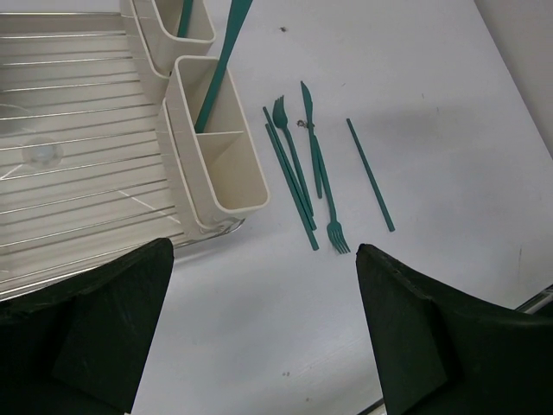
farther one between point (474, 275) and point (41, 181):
Point (474, 275).
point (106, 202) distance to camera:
14.4 in.
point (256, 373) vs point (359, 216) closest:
Point (256, 373).
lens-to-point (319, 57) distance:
21.7 in.
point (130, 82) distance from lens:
16.1 in.
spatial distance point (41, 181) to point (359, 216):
15.6 in.
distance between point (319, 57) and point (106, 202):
15.6 in.
